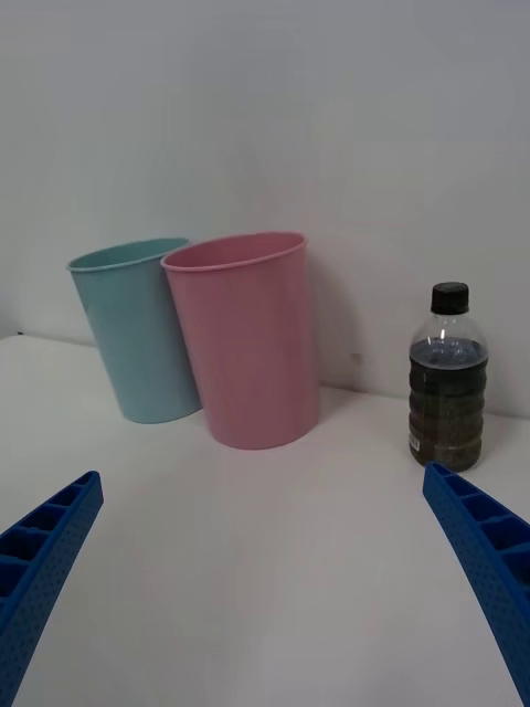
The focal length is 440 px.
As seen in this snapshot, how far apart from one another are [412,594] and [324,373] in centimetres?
33.6

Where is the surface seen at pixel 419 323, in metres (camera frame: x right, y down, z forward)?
(0.189, -0.040, 0.517)

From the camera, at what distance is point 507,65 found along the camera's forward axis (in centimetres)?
37.9

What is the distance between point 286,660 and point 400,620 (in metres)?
0.085

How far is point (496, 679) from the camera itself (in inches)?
10.45

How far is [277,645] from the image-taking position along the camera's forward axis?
30.3 centimetres

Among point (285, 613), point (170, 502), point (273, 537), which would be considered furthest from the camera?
point (170, 502)

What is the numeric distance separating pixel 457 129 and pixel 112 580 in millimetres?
525

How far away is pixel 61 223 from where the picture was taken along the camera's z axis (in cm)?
77.3

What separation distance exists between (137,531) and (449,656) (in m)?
0.282

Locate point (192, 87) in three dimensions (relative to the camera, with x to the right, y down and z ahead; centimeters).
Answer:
(-8.4, -33.4, 53.3)

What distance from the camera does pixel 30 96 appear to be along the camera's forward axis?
67.7 centimetres

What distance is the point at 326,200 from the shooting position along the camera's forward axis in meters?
0.510

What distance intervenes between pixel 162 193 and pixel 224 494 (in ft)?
1.411

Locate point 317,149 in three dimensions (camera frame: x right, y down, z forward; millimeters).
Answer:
(65, -235, 490)

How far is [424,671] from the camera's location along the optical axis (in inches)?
10.85

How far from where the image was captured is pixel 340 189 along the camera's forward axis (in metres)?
0.496

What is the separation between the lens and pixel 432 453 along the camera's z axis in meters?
0.425

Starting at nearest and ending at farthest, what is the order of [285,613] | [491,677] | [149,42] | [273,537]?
[491,677]
[285,613]
[273,537]
[149,42]

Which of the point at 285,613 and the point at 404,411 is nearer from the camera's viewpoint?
the point at 285,613

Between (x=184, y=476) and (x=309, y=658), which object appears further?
(x=184, y=476)

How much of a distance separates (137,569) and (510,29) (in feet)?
1.866

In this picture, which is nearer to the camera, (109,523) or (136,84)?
(109,523)
